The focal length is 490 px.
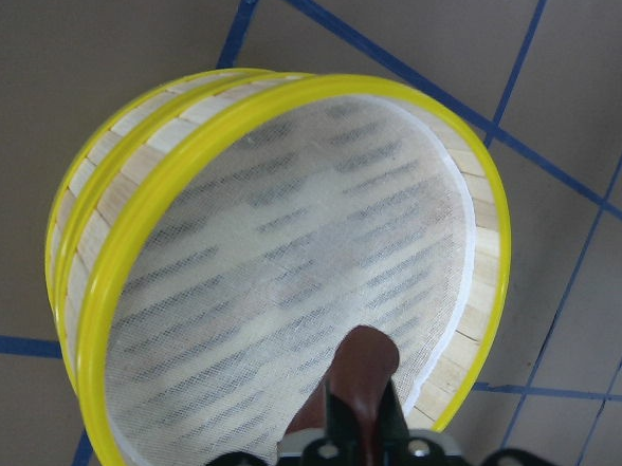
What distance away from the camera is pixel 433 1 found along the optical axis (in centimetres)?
34.7

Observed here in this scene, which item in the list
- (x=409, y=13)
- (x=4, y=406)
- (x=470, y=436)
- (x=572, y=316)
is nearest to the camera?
(x=4, y=406)

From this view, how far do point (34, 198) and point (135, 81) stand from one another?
78mm

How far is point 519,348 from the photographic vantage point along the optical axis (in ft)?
1.773

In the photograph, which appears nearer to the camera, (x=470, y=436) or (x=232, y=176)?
(x=232, y=176)

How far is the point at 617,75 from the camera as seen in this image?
499 millimetres

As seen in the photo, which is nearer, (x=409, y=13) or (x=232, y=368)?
(x=232, y=368)

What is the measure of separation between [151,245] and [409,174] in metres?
0.140

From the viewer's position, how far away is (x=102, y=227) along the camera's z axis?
0.588 feet

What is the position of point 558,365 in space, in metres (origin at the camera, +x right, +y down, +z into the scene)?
(0.306, 0.164, 0.600)

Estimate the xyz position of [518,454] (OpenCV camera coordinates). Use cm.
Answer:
(4.6, 4.9, 10.6)

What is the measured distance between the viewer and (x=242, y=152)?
205mm

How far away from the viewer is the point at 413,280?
288 mm

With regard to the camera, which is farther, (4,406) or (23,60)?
(4,406)

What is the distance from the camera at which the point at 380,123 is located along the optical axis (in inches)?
9.40

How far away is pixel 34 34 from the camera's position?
23.0 cm

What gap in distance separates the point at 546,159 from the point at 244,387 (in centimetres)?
37.6

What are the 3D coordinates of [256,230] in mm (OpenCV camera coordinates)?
(-25, -1, 223)

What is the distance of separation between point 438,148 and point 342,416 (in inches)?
6.61

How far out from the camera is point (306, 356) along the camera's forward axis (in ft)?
0.855

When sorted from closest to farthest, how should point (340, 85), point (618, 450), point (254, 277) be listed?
point (340, 85) < point (254, 277) < point (618, 450)

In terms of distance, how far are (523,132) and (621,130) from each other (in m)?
0.177

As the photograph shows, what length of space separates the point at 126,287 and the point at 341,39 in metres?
0.213
